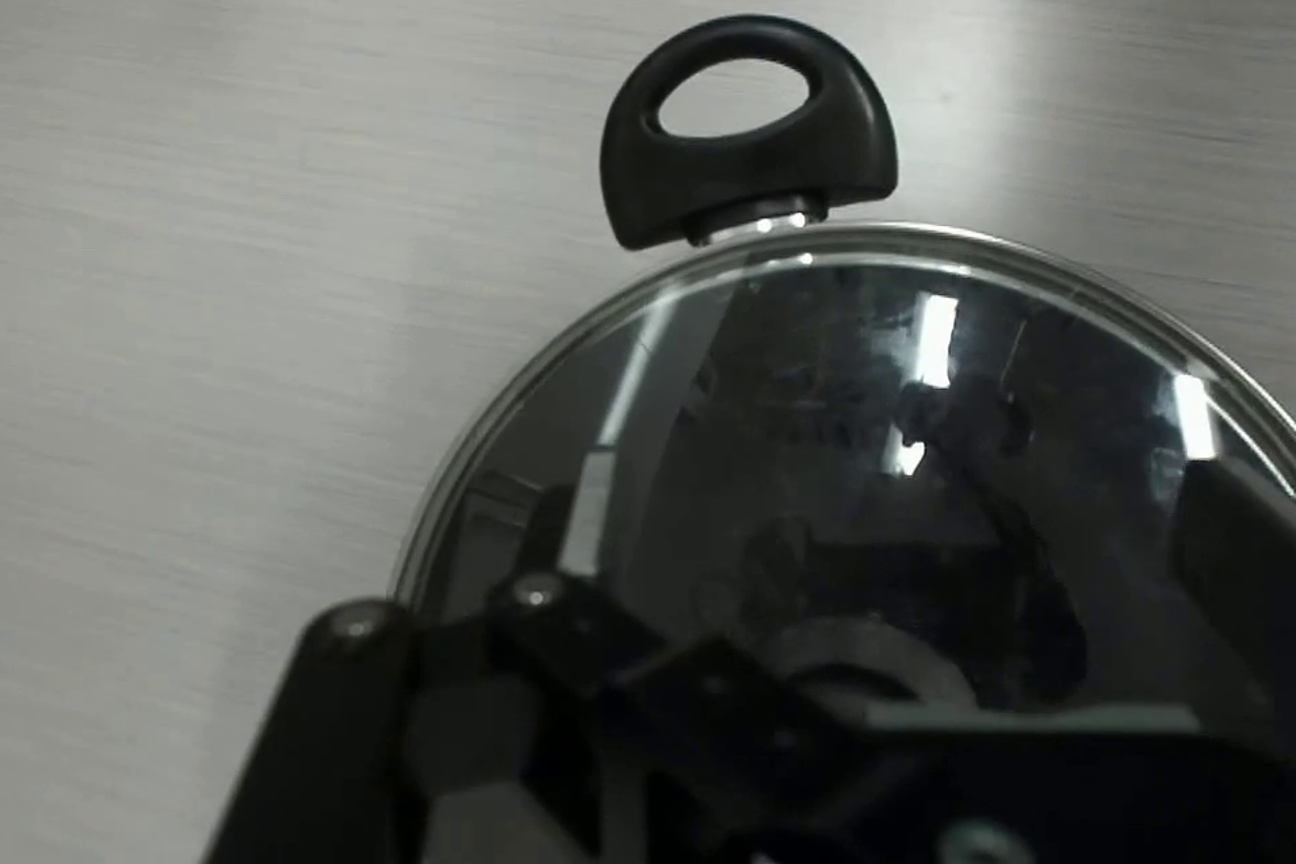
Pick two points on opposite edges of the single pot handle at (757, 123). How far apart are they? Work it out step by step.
Actual size ≈ 8.1 cm
Opposite edges: (600, 153), (884, 100)
Size in the image = sqrt((884 - 600)^2 + (153 - 100)^2) = 289 px
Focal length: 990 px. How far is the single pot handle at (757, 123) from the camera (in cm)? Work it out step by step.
Distance = focal length * actual size / size in the image = 990 * 8.1 / 289 = 27.7 cm
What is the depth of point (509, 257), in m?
0.40
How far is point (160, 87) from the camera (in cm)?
44.0
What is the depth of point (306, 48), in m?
0.43
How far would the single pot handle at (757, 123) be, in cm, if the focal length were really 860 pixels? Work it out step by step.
Distance = focal length * actual size / size in the image = 860 * 8.1 / 289 = 24.1 cm
